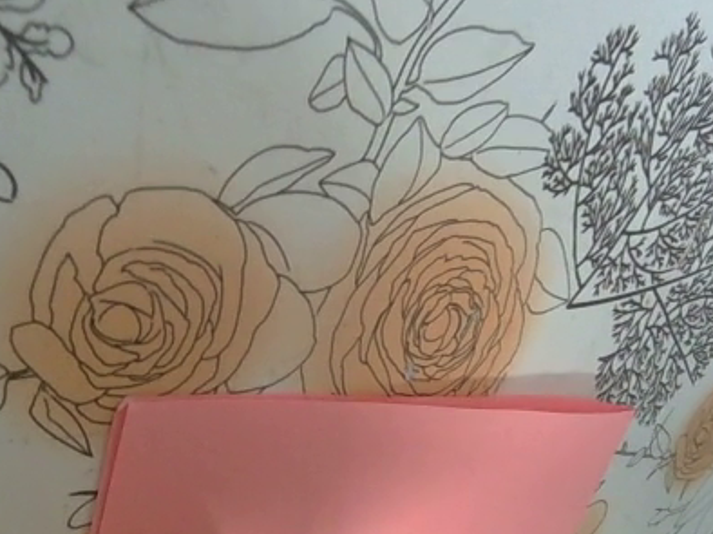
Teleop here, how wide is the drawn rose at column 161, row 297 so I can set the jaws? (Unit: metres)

0.028 metres

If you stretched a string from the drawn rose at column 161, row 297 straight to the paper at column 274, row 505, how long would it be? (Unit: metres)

0.034 metres

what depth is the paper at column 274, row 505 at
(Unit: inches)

3.6 inches

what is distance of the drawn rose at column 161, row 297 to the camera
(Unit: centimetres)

7.3 centimetres

